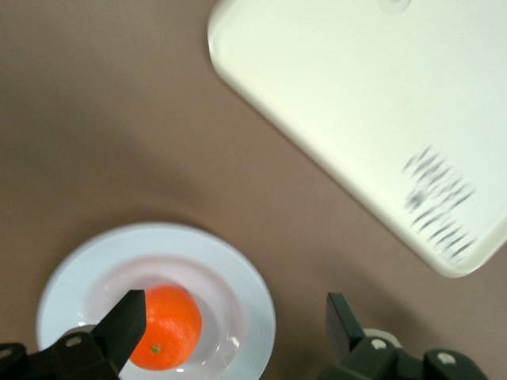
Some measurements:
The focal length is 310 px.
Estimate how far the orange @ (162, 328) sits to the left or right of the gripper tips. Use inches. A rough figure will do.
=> 3 left
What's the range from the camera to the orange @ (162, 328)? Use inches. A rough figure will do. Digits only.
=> 10
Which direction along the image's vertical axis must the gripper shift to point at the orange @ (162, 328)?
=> down
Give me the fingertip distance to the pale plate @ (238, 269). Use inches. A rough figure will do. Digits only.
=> 5
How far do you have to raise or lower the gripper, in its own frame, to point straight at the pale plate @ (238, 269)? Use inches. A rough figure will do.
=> 1 down
